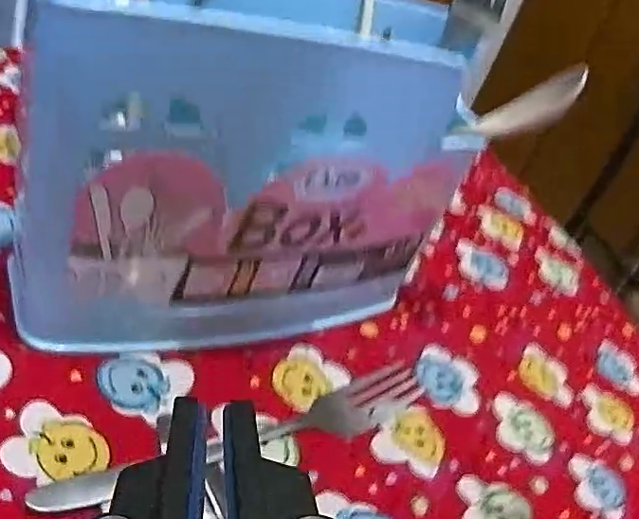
Estimate depth: the loose fork seen at <326, 420>. About 23.9 centimetres from the camera.
How far from the camera would you say the blue utensil box seen at <231, 174> is? Roughly 18.5 centimetres.
Camera-wise, pixel <182, 97> or pixel <604, 191>, which is closer? I'd say pixel <182, 97>.
farther from camera: pixel <630, 391> than pixel <175, 50>? (Y/N) Y
Camera-to-pixel <429, 478> range? The camera is 23.4 centimetres from pixel <429, 478>.
Tell me which of pixel <414, 33> and pixel <572, 129> sits nearer to the lens. I'd say pixel <414, 33>.
distance pixel <175, 50> and the loose fork seen at <326, 420> approx 15.9 centimetres
Next, the distance between pixel <182, 97> and the blue utensil box seen at <231, 174>. It's about 3.4 centimetres.
